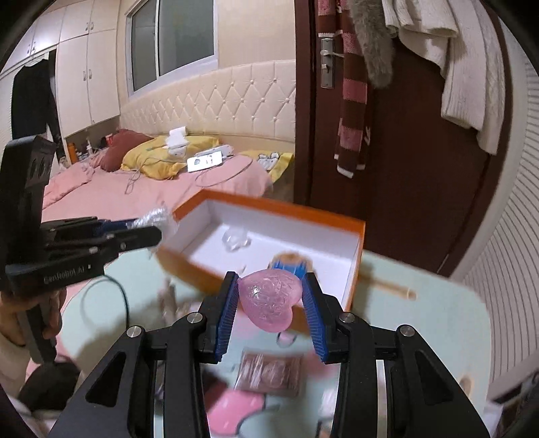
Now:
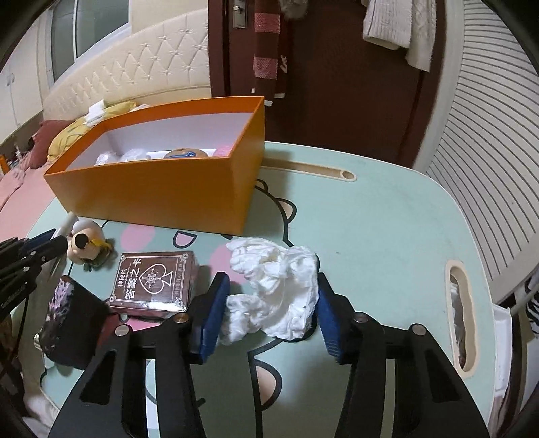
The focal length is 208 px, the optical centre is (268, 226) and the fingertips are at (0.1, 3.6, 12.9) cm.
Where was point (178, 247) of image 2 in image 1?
[280, 347]
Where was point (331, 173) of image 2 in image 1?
[400, 291]
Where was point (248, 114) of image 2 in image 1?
[356, 236]
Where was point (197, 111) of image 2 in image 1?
[311, 219]
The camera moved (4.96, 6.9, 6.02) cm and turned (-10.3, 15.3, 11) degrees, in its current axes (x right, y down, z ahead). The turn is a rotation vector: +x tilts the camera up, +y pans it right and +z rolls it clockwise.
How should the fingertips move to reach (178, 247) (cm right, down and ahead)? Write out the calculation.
In image 1: (280, 347)
Lens distortion: too large to triangulate
Depth: about 14.6 cm
Right of the camera: about -6.8 cm
Down from the camera: about 1.6 cm
Offset = (right, down, depth) - fingertips = (-6.8, 1.6, 14.6) - (0.1, 3.6, 12.9) = (-6.9, -2.0, 1.7) cm
Would the fingertips close on that exact spot? no
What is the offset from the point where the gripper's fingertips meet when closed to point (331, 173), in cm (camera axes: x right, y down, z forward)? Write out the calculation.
In image 1: (400, 291)
Lens distortion: too large to triangulate
Depth: about 20.7 cm
Right of the camera: about 6.7 cm
Down from the camera: about -5.6 cm
Offset = (right, down, depth) - fingertips = (6.7, -5.6, 20.7) - (0.1, 3.6, 12.9) = (6.6, -9.2, 7.8) cm
Would the fingertips close on that exact spot? no
